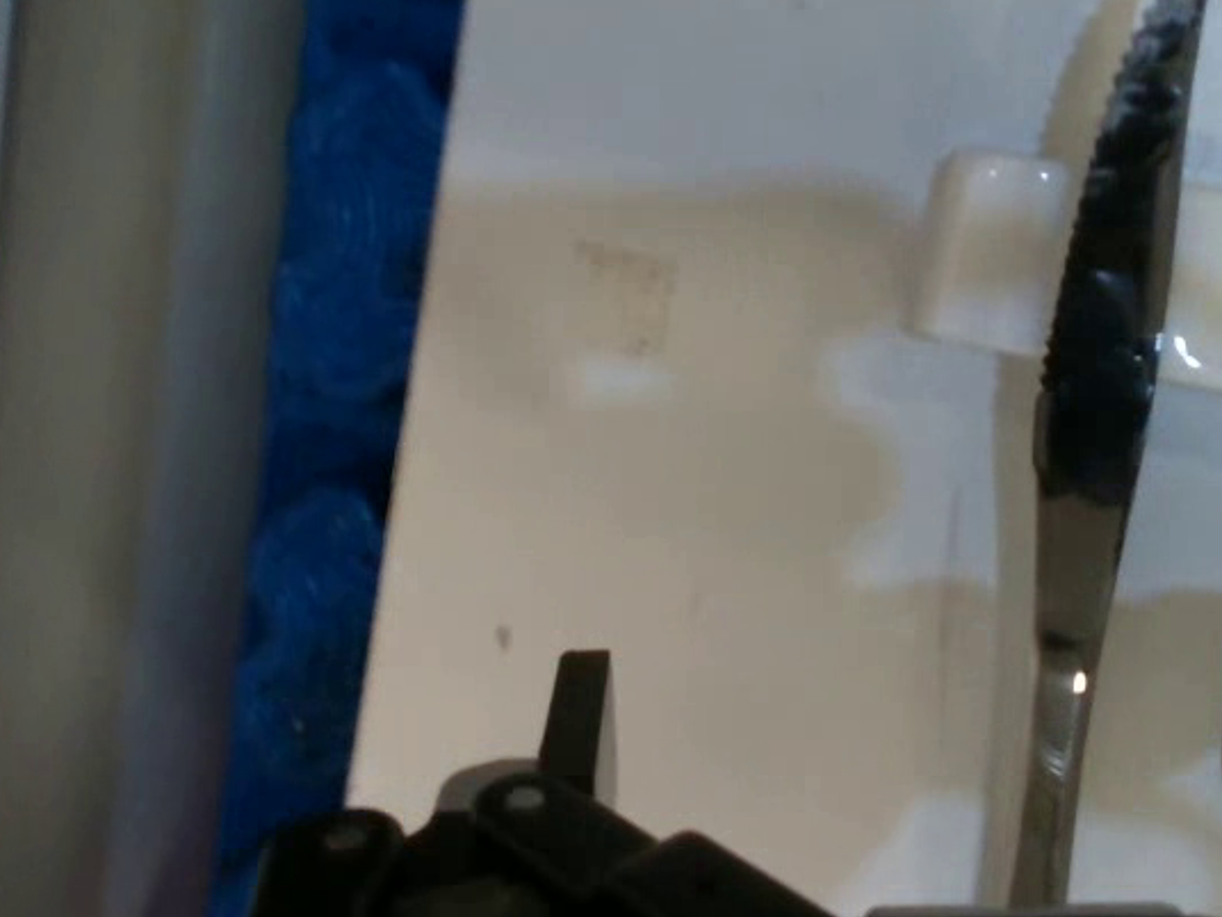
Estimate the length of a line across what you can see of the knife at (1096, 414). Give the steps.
Real size ≈ 1.8 cm
Edges: (1036, 404), (1148, 424)
Size in the image = √((1148 - 1036)² + (424 - 404)²) = 114 px
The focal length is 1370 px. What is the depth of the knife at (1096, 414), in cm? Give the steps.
Depth = focal length × real size / size in the image = 1370 × 1.8 / 114 = 21.6 cm
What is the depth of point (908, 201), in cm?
24.3
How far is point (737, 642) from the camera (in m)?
0.26
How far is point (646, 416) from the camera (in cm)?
26.0
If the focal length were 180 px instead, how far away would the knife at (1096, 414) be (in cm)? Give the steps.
Depth = focal length × real size / size in the image = 180 × 1.8 / 114 = 2.8 cm
